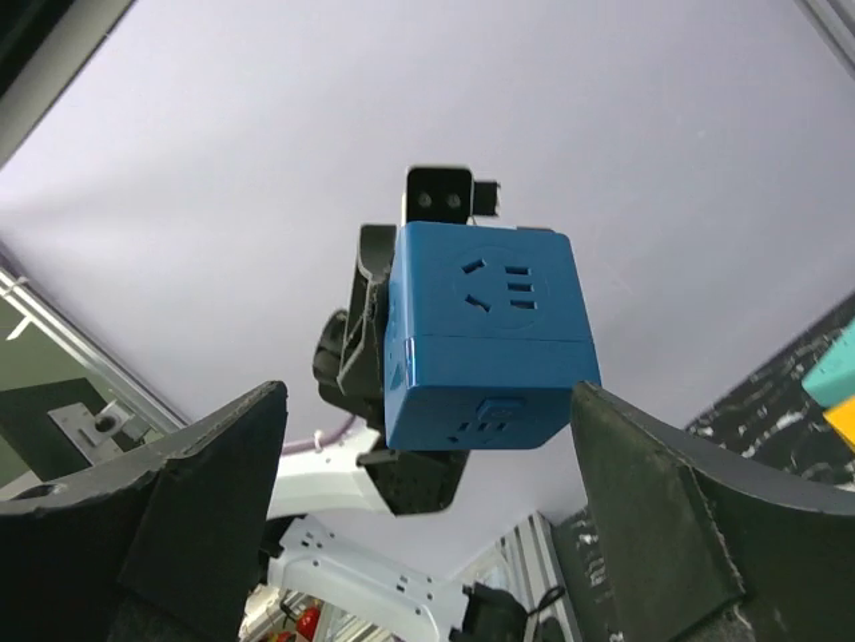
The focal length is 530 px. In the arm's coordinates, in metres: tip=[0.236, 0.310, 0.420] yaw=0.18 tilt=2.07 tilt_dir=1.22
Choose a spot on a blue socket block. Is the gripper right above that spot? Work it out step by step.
Blue socket block: at (488, 348)
Where the gripper would land: (426, 394)
Gap right in the image ≈ 0.022 m
Gap up in the image ≈ 0.003 m
Image right, in the arm's axes = (cos(yaw), sin(yaw)) = (cos(0.18), sin(0.18)) = (0.984, 0.179)
Image up, in the arm's axes = (-sin(yaw), cos(yaw)) = (-0.179, 0.984)
Move = gap right * image right + gap up * image up = 0.022 * (0.984, 0.179) + 0.003 * (-0.179, 0.984) = (0.021, 0.007) m
Goal = tip + move = (0.236, 0.310) + (0.021, 0.007) = (0.257, 0.317) m
Length of the move = sqrt(0.021^2 + 0.007^2) = 0.022 m
Lined up (within 0.02 m)? 0.022 >= 0.02, so no
